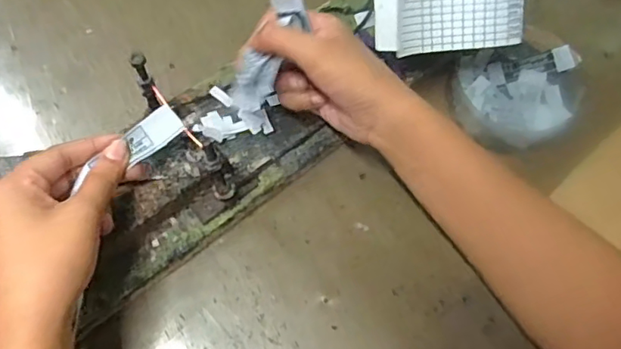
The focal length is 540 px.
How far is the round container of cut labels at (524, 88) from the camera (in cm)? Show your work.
Endpoints: (451, 93), (581, 93)
Actual size: about 10.3 cm
Size in the image = 581 - 451 = 130 px
Distance from the camera = focal length * actual size / size in the image = 540 * 10.3 / 130 = 42.8 cm
